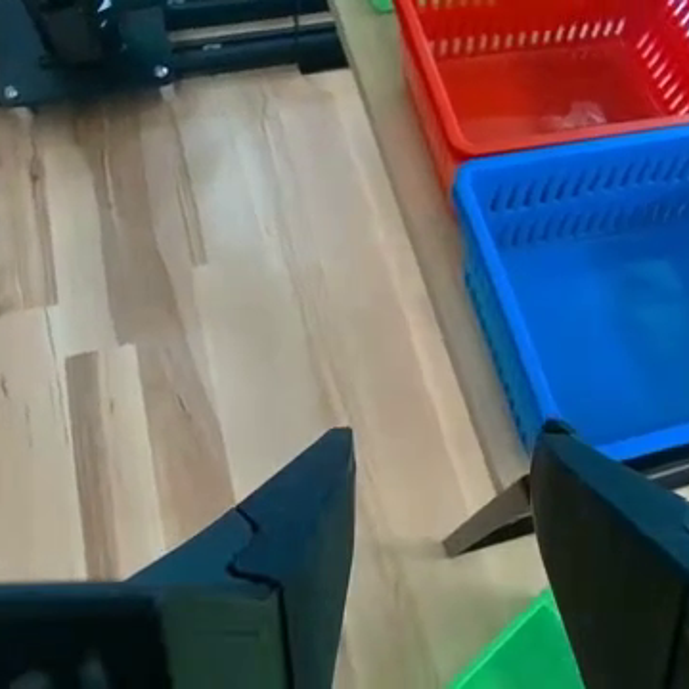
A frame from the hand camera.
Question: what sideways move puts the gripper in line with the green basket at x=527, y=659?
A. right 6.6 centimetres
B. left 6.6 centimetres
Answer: A

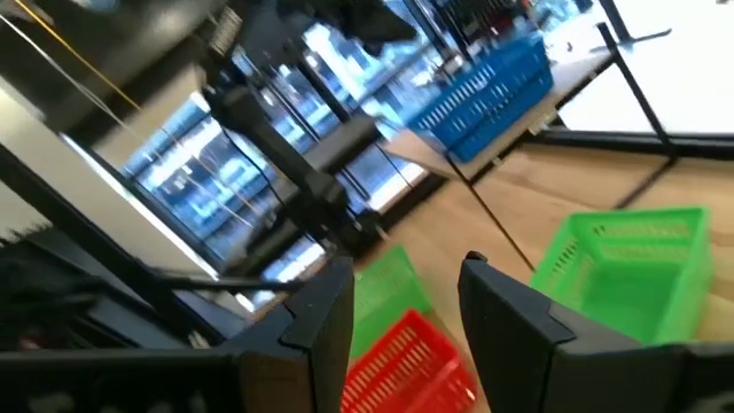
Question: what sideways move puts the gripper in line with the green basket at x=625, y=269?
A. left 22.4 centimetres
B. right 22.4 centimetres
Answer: B

